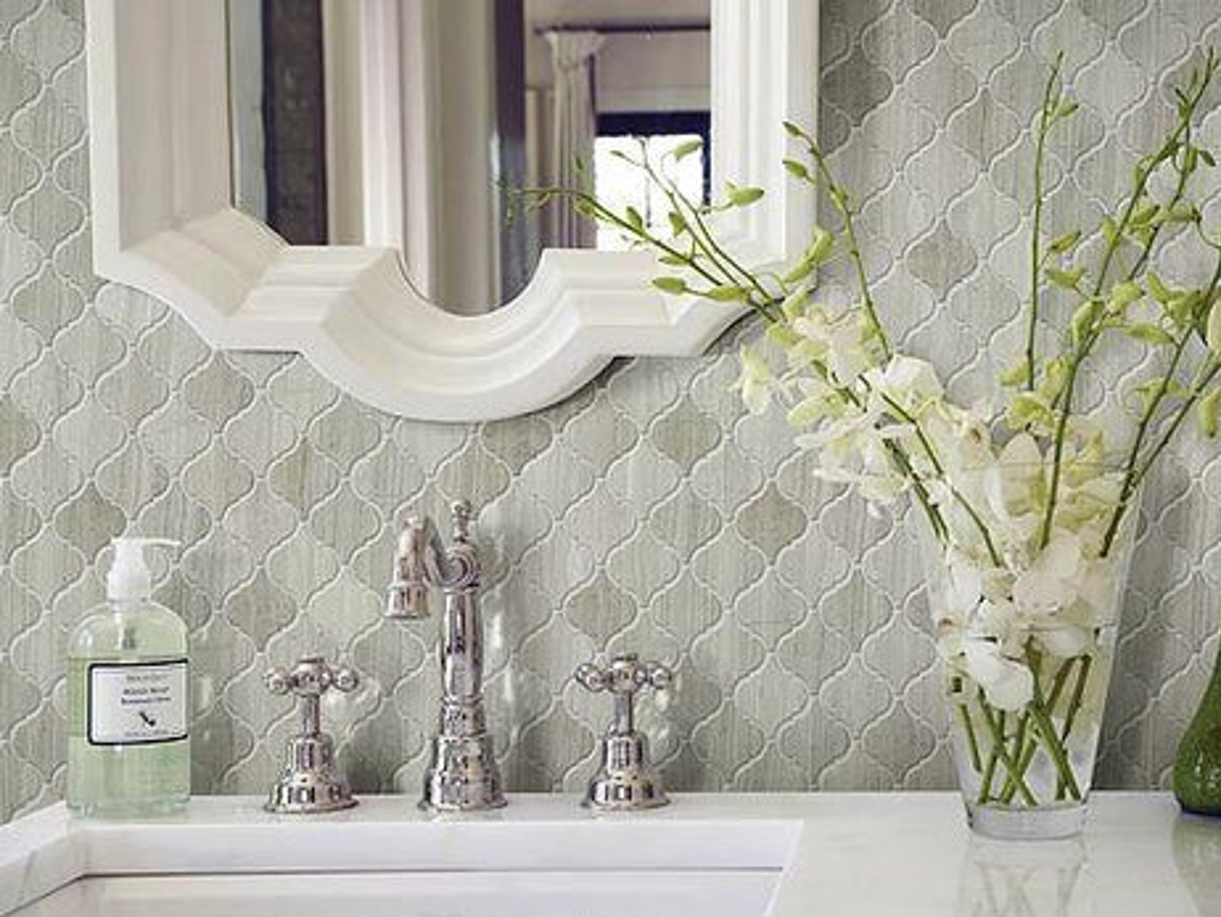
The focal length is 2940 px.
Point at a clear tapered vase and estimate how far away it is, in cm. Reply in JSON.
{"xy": [1037, 728], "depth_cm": 194.2}
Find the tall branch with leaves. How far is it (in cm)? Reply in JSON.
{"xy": [1026, 445], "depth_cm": 194.3}
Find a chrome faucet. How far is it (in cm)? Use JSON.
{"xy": [461, 659], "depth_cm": 211.2}
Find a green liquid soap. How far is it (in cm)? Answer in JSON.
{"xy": [128, 701], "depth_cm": 205.3}
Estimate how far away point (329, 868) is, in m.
2.05
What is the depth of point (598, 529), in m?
2.18
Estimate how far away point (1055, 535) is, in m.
1.92
